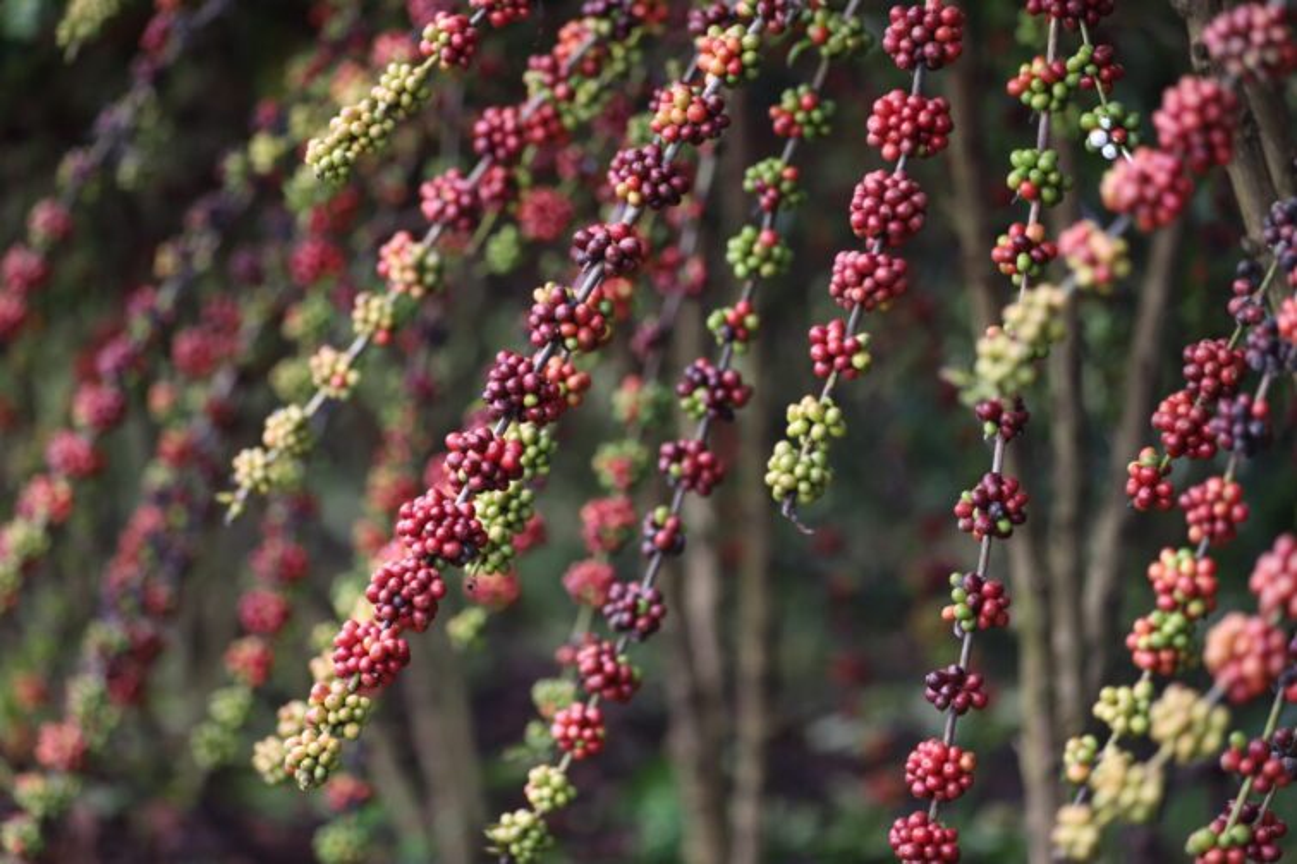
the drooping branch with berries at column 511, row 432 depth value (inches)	44.6
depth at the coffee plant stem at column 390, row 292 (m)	1.292
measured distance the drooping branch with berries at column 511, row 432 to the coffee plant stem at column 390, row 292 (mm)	202
